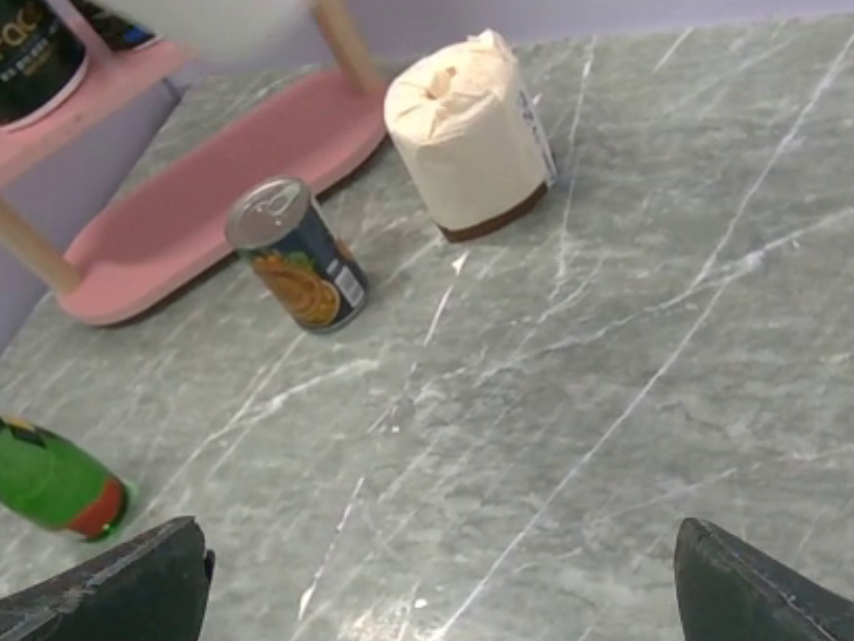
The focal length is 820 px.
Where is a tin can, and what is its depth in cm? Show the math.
Location: (295, 255)
Edge pixels: (253, 191), (342, 325)
Size in pixels = sqrt((342 - 253)^2 + (325 - 191)^2) = 161 px
Real size ≈ 12.6 cm
Distance from the camera = focal length * real size / size in pixels = 820 * 12.6 / 161 = 64.2 cm
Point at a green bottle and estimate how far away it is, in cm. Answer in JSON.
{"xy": [24, 475], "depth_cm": 59.5}
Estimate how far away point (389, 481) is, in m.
0.59
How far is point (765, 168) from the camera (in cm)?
62.0
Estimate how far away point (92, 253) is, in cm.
85.0
